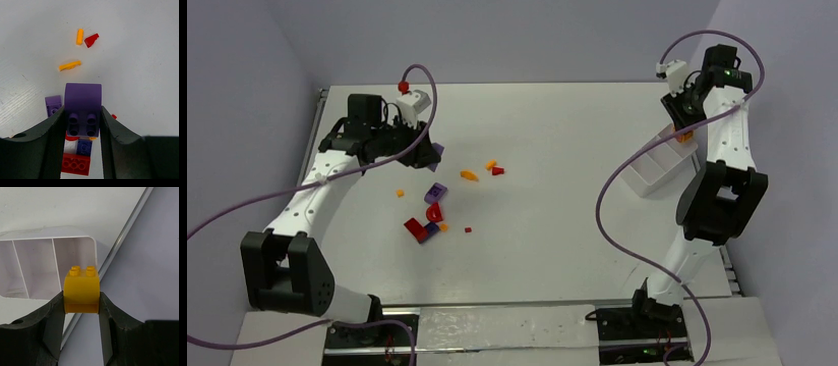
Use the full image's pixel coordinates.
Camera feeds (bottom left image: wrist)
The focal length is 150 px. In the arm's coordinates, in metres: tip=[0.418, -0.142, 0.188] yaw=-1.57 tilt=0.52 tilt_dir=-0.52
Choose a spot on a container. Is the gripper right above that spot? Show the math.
Container: at (0, 266)
Where the gripper would land: (82, 293)
Error right in the picture ≈ -0.110 m
Error up in the picture ≈ -0.012 m (measured in the arm's xy plane; from this camera angle, the point appears above the landing spot)
Picture right, in the arm's axes = (cos(yaw), sin(yaw)) = (cos(-1.57), sin(-1.57)) = (0.001, -1.000)
Picture up, in the arm's axes = (-sin(yaw), cos(yaw)) = (1.000, 0.001)
Move = error right * picture right + error up * picture up = -0.110 * (0.001, -1.000) + (-0.012) * (1.000, 0.001) = (-0.012, 0.110) m
Target = tip + move = (0.418, -0.142) + (-0.012, 0.110) = (0.406, -0.032) m
Length of the move = sqrt((-0.012)^2 + 0.110^2) = 0.111 m
Lined up (within 0.02 m)? 0.111 >= 0.02, so no
